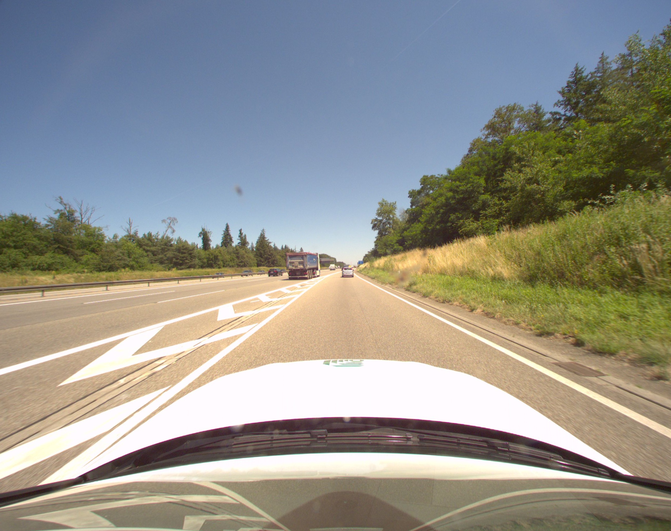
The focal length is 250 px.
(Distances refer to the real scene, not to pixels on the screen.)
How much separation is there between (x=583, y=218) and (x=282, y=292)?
1319cm

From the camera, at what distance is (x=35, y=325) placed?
7.04 m

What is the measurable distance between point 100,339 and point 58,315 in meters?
5.49

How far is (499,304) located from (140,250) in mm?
87805

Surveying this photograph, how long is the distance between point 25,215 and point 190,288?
206ft

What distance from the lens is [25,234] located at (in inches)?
1990

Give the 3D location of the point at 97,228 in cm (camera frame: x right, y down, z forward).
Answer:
(-6983, -1000, 7222)

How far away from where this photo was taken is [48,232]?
53.1 m

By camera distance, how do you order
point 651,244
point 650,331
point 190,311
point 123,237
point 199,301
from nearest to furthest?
point 650,331 < point 651,244 < point 190,311 < point 199,301 < point 123,237

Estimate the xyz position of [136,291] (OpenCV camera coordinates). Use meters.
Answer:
(-14.15, 1.88, 17.39)

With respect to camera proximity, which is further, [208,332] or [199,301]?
[199,301]

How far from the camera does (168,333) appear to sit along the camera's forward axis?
5.89 m

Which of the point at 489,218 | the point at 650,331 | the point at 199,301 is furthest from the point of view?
the point at 489,218

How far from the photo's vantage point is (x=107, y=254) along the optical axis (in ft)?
196

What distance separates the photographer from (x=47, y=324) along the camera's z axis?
7123 mm

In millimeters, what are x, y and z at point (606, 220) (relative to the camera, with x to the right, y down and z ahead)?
(7502, -1205, 7081)

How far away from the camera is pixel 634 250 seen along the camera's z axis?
5.59 m

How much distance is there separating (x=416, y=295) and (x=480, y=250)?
15.6 feet

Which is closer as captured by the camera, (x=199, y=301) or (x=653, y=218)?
(x=653, y=218)

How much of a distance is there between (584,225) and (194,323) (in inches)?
494

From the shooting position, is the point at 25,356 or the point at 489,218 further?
the point at 489,218

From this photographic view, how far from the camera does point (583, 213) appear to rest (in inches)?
348

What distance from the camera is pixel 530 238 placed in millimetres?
9978
